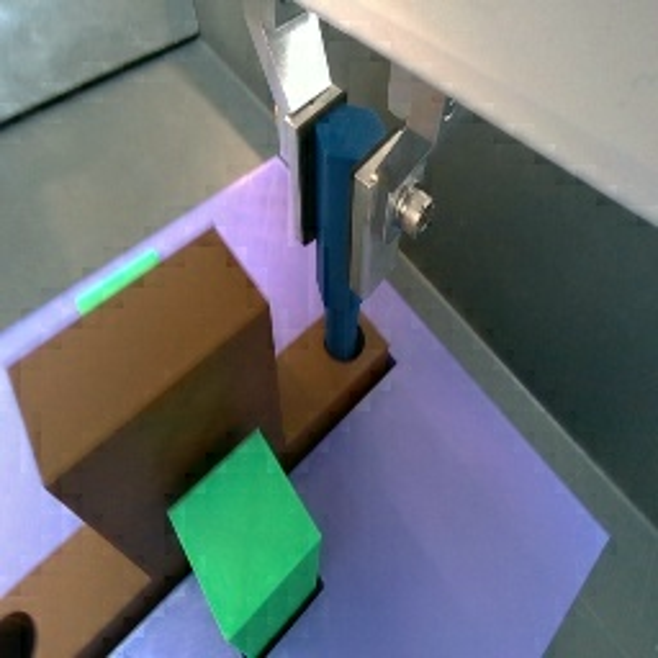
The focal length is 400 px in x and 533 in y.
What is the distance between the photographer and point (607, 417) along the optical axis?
0.718 feet

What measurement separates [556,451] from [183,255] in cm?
22.4

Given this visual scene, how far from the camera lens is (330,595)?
0.149 meters

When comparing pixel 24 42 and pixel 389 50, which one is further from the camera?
pixel 24 42

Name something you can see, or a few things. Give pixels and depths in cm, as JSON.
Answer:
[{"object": "peg", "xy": [337, 245], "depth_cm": 14.3}, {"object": "board", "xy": [155, 425], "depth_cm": 9.8}]

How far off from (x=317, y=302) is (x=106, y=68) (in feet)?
1.055

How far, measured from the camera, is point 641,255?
0.191 m

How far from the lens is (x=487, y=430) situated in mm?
179

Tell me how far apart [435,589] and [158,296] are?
0.126 m

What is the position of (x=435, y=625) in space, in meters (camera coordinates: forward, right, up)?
(0.145, 0.042, -0.081)

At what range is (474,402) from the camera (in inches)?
7.30

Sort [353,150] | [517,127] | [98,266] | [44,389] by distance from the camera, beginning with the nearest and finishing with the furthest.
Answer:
[517,127]
[44,389]
[353,150]
[98,266]

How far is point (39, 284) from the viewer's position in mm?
277

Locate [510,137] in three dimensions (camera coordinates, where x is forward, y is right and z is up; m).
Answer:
(0.223, 0.106, 0.080)

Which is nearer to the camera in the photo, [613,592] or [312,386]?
[312,386]

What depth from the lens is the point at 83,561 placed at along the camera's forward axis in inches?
5.62

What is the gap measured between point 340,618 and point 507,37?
143 millimetres

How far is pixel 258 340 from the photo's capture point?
0.110 m
